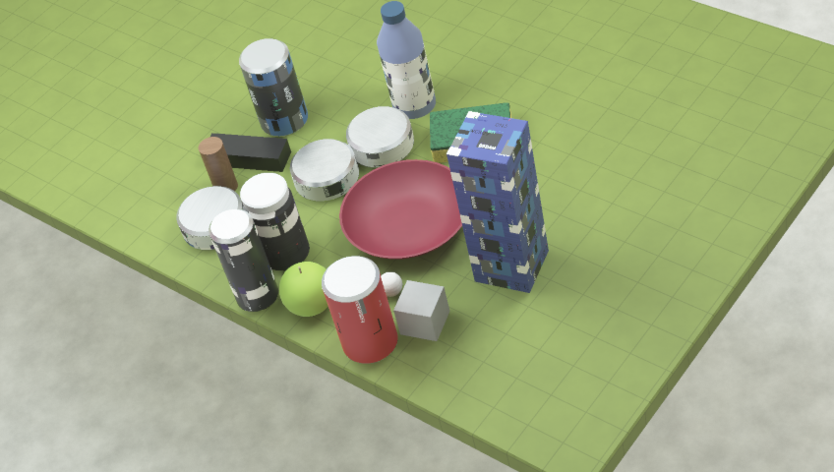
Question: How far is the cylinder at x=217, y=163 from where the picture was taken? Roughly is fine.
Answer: Roughly 6 ft.

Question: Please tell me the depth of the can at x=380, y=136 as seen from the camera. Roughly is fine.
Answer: 6 ft or so.

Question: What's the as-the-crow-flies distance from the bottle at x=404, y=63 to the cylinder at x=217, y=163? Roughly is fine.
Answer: They're about 1 ft apart.

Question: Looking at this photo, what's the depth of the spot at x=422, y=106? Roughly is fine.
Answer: Estimated at 7 ft.

